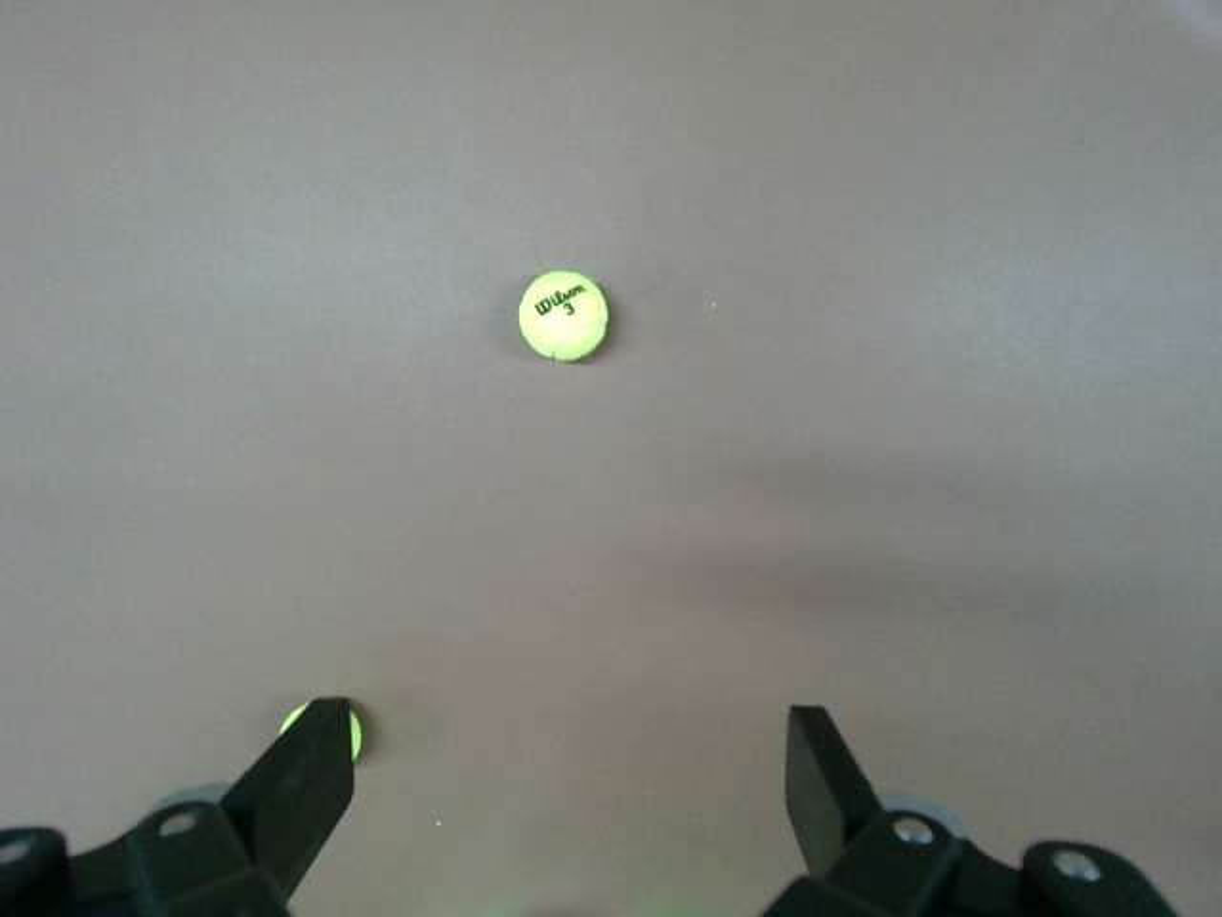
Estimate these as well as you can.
Input: narrower than 100 millimeters, the ball at column 564, row 316?
Output: yes
Input: Let me know the depth of the ball at column 564, row 316. (Unit: mm) No need to be exact.
Output: 557
